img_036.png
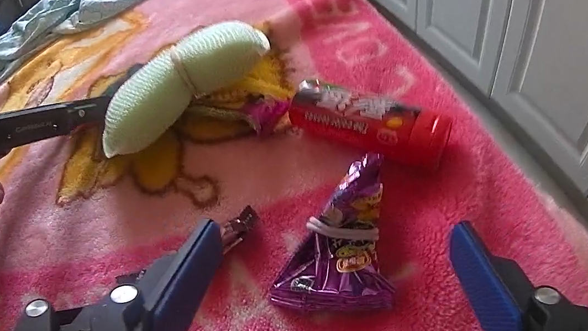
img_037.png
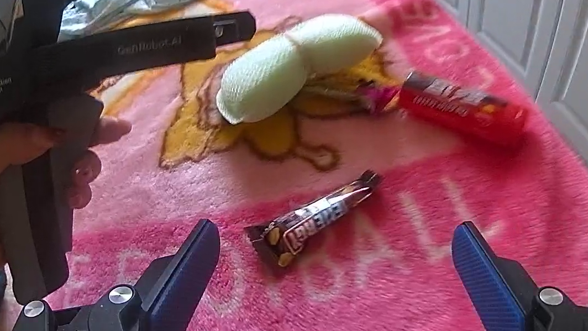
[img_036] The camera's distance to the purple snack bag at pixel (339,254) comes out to 13.9cm.
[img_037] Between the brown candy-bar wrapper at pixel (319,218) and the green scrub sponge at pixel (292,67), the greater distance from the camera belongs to the green scrub sponge.
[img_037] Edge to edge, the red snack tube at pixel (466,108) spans 3.0cm.
